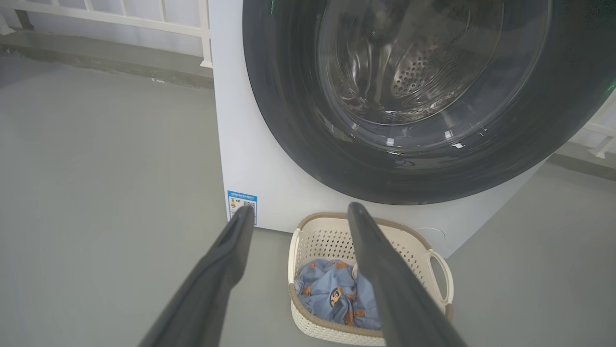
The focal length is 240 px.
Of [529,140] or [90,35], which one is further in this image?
[90,35]

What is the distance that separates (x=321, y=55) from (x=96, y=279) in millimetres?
585

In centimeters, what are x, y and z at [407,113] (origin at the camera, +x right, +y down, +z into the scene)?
(17.2, -9.5, 40.8)

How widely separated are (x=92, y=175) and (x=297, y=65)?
68.7cm

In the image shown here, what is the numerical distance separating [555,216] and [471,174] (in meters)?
0.867

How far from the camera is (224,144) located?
0.437 m

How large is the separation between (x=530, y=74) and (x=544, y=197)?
3.264 feet

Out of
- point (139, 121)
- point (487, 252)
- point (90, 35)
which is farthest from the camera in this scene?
point (90, 35)

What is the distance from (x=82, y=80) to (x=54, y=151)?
1.854ft

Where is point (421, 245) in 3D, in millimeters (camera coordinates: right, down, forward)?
(237, 160, 493)

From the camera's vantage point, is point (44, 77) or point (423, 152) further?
point (44, 77)

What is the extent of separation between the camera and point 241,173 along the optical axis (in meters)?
0.480

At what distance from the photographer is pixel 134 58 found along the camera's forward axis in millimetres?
1138

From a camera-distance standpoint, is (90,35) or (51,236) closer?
(51,236)

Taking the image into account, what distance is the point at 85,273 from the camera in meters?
0.453

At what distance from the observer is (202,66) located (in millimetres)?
1154

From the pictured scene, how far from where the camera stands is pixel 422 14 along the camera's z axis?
312 millimetres

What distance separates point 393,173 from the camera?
0.408 meters

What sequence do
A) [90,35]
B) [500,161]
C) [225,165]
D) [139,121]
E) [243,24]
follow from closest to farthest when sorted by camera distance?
[243,24] → [500,161] → [225,165] → [139,121] → [90,35]

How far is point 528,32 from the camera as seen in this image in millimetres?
287

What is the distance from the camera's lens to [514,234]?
756 millimetres

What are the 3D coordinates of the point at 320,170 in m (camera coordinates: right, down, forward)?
(0.023, 0.004, 0.416)

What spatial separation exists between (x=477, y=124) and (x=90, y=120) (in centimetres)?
116.1
